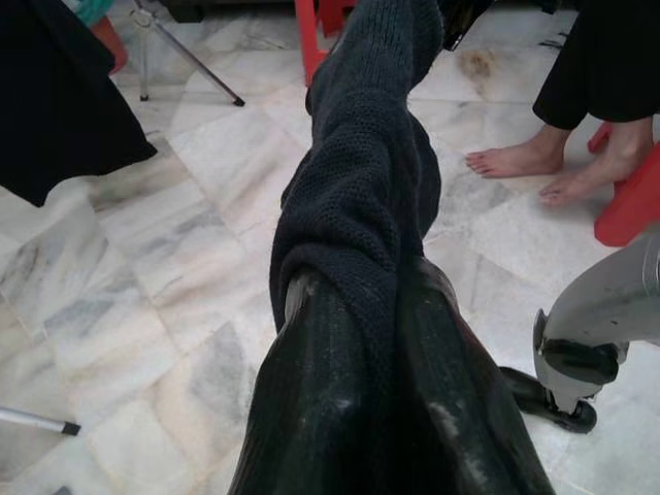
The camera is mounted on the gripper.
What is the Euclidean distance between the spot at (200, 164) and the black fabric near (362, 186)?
130.4 centimetres.
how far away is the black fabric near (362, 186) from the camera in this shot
8.2 centimetres.
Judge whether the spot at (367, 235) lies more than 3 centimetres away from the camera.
Yep.
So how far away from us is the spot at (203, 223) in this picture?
117.1 centimetres.
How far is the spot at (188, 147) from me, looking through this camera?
134.2 centimetres.
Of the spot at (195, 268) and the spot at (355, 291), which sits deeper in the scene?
The spot at (195, 268).
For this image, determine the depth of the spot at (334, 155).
8.9 centimetres.
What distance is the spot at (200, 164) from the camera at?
129.4 centimetres.
